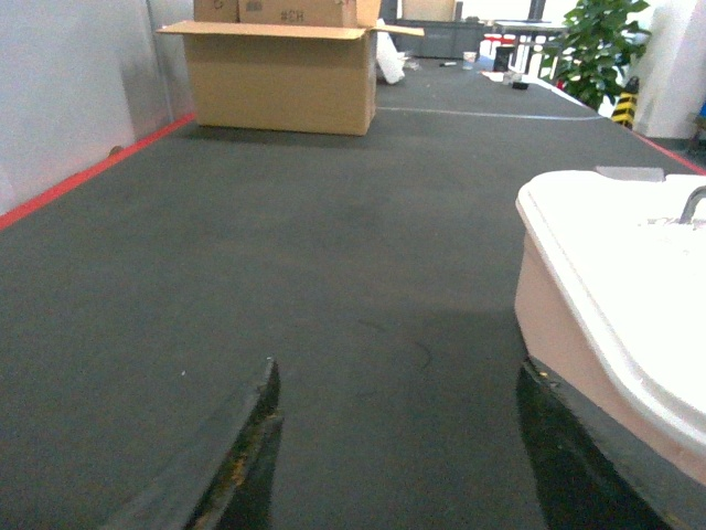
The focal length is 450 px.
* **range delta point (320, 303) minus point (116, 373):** 11 centimeters
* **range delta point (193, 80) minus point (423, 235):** 45 centimeters
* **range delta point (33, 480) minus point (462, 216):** -42 centimeters
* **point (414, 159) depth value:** 101 centimeters
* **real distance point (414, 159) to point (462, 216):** 31 centimeters
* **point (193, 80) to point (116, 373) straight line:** 95 centimeters
